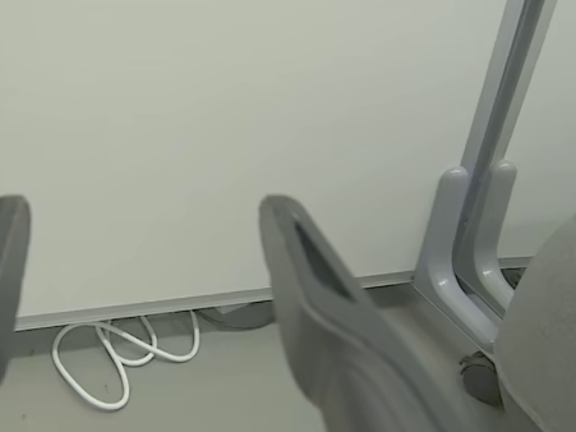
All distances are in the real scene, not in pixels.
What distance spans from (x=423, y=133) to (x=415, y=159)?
1.36 inches

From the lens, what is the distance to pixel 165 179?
27.53 inches

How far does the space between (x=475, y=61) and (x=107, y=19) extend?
447 millimetres

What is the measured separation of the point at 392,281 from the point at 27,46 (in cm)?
59.9

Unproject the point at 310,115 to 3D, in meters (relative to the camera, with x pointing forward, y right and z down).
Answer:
(0.734, 0.025, -0.116)

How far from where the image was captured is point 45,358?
77.7 centimetres

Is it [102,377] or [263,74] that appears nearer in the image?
[263,74]

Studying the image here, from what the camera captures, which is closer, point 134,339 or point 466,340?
point 134,339

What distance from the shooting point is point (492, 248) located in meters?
0.962

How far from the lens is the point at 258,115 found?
27.78 inches

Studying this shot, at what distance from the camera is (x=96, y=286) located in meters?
0.735

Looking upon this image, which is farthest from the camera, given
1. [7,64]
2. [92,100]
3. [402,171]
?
[402,171]

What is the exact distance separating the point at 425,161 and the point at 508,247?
9.81 inches

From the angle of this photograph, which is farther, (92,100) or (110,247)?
(110,247)

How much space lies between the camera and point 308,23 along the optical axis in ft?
2.212

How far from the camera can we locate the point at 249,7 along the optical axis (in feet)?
2.088

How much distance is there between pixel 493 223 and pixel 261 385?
1.316 ft

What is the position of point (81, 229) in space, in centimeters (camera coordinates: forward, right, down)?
(68.8, -23.4, 1.6)

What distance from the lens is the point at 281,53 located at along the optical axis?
26.72 inches

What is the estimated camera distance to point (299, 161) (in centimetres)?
76.1

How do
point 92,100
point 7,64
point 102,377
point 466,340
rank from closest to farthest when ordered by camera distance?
point 7,64, point 92,100, point 102,377, point 466,340

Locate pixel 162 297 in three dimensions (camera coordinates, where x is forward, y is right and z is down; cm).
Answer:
(78.3, -15.7, 10.2)

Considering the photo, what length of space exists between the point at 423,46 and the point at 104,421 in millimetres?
566
